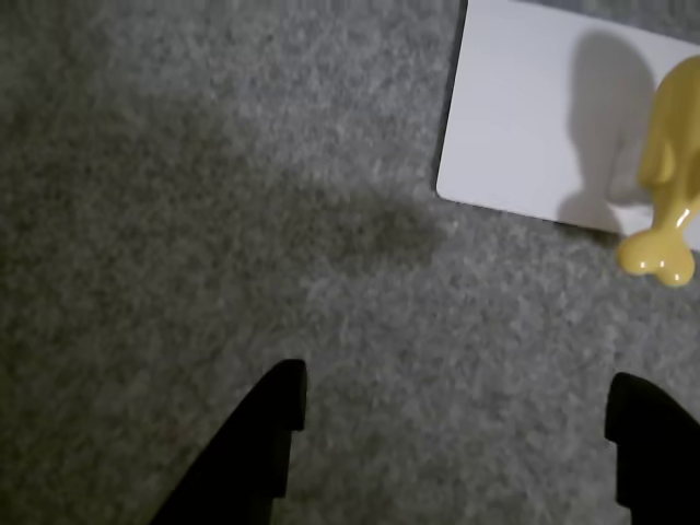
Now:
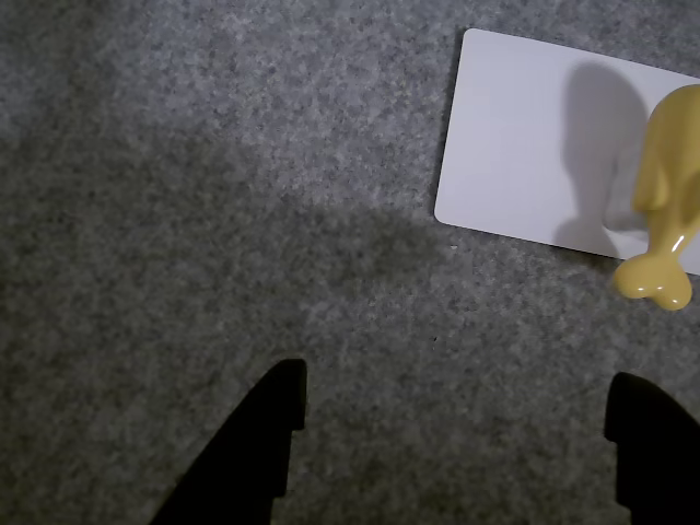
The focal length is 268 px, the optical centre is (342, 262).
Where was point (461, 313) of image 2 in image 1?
[461, 289]
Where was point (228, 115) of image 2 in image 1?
[224, 86]
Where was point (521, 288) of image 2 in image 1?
[522, 264]
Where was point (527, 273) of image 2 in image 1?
[529, 250]
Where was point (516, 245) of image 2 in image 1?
[518, 221]
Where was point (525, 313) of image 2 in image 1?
[526, 289]
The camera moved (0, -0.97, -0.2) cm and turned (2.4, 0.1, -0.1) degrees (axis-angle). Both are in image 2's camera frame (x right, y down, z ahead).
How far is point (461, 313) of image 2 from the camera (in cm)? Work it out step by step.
Same point in image 1: (461, 289)
Lens distortion: small
Without the rotation = (461, 289) rotated by (-2.4, -0.1, 0.1) degrees = (461, 301)
Shift in y = 301 - 313 = -12 px
Pixels from centre = 301 - 262 = 39 px
Depth = (focal length * move down - pixels from centre * move ahead) / shift = (268 * (-0.97) - 39 * (-0.2)) / (-12) = (-259.96 - (-7.8)) / (-12) = -252.16 / (-12) = 21.0 cm
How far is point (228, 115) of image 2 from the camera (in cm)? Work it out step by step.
Same point in image 1: (224, 86)
Lens distortion: small
Without the rotation = (224, 86) rotated by (-2.4, -0.1, 0.1) degrees = (227, 101)
Shift in y = 101 - 115 = -14 px
Pixels from centre = 101 - 262 = -161 px
Depth = (focal length * move down - pixels from centre * move ahead) / shift = (268 * (-0.97) - (-161) * (-0.2)) / (-14) = (-259.96 - 32.2) / (-14) = -292.16 / (-14) = 20.9 cm
